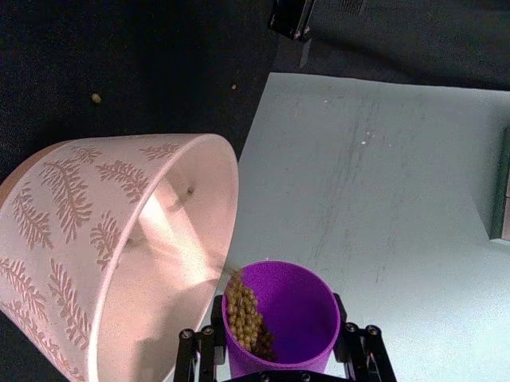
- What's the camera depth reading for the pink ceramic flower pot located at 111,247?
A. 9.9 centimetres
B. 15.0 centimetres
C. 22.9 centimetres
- A. 9.9 centimetres
